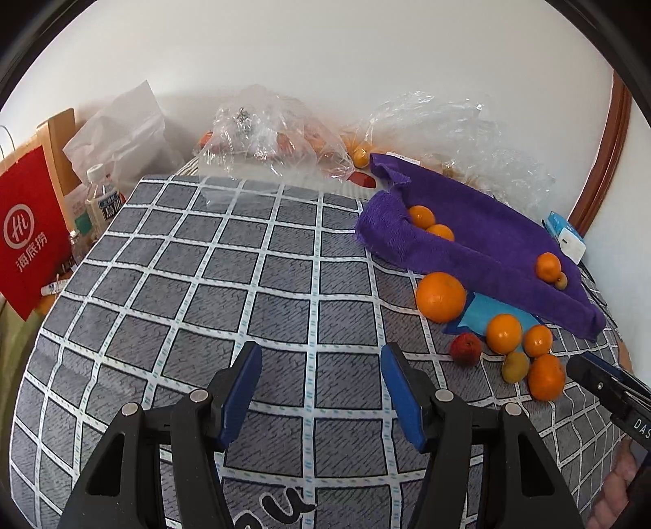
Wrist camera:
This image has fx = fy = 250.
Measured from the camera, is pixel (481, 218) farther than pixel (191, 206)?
Yes.
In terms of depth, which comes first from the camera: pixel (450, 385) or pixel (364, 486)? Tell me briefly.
It's pixel (364, 486).
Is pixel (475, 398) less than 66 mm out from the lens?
No.
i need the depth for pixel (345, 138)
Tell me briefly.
363 mm or so.
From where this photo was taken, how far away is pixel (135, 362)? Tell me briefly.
About 107 mm.
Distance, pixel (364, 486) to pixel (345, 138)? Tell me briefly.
I'd say 434 mm.
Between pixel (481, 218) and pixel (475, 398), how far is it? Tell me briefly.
Around 301 mm, point to point.
